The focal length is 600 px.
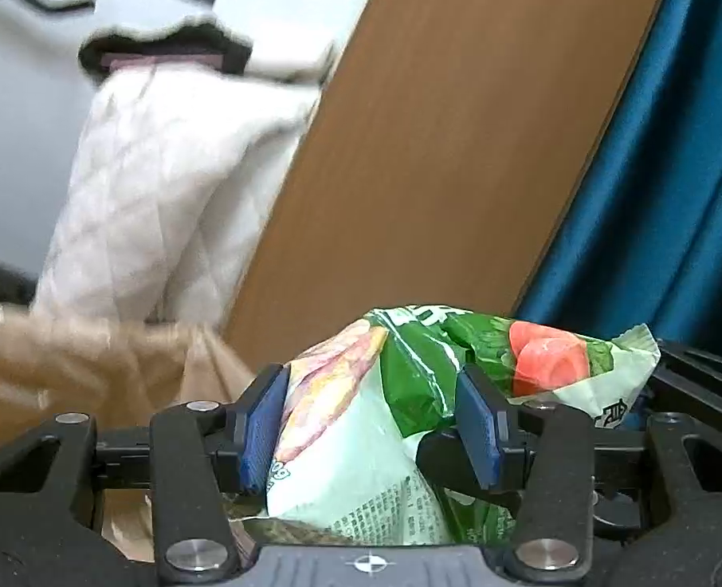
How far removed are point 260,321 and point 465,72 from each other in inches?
15.06

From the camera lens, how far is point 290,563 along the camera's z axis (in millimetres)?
64

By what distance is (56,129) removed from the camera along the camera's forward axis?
1243 millimetres

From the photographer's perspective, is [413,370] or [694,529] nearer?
[694,529]

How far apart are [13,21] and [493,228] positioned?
1.244 m

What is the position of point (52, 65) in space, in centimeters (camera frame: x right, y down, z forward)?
(-72.1, -51.5, 120.6)

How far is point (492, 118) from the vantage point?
66.8 centimetres

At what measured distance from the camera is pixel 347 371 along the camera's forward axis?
149 mm

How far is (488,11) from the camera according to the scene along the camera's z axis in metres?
0.629

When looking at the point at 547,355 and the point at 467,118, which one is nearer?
the point at 547,355

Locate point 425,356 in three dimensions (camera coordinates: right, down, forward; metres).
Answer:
(0.016, 0.016, 0.153)

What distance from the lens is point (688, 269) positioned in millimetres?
836

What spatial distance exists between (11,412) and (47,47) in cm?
121.6

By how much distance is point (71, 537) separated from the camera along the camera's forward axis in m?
0.063

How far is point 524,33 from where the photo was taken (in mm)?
644

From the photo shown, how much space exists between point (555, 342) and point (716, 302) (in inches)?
33.54

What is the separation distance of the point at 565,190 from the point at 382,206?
0.756 feet

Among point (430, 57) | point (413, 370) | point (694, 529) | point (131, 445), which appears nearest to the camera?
point (694, 529)

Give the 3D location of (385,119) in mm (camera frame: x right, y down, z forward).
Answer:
(27, -194, 659)

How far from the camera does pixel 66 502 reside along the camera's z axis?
0.070m

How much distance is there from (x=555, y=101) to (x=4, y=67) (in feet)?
4.140

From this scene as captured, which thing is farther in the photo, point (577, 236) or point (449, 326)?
point (577, 236)

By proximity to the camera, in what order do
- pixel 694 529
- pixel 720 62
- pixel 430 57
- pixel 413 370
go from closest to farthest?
pixel 694 529
pixel 413 370
pixel 430 57
pixel 720 62
